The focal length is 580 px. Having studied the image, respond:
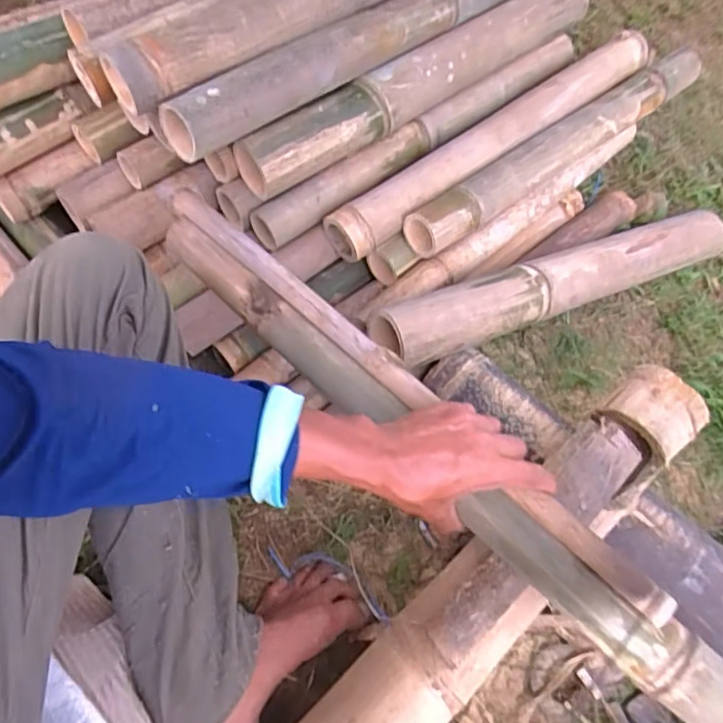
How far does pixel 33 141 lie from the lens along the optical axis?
75.1 cm

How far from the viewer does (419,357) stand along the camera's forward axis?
25.74 inches

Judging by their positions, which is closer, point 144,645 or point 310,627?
point 144,645

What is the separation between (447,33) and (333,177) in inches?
10.45

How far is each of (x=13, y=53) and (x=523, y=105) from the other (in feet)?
2.132

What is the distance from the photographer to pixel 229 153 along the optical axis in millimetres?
729

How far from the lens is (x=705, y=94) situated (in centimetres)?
111.7

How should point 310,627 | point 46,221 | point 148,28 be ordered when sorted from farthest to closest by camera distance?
1. point 46,221
2. point 148,28
3. point 310,627

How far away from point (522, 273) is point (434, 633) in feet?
1.399

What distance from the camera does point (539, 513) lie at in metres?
0.487

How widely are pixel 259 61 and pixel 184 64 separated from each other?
0.270ft

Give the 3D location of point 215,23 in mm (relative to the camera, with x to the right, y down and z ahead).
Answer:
(-158, -365, 630)

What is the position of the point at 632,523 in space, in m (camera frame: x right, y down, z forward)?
(0.286, 0.171, 0.617)

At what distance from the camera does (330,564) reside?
0.658 meters

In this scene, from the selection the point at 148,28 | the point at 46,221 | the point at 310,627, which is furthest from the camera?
the point at 46,221

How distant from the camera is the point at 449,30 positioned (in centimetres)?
80.4

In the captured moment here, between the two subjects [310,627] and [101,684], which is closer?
[101,684]

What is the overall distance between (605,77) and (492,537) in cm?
74.3

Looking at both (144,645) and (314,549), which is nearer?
(144,645)

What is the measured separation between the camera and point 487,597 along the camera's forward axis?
508 mm

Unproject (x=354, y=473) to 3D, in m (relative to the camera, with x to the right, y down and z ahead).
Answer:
(-0.005, 0.084, 0.438)

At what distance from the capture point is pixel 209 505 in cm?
54.9

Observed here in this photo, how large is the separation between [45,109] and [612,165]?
0.874m
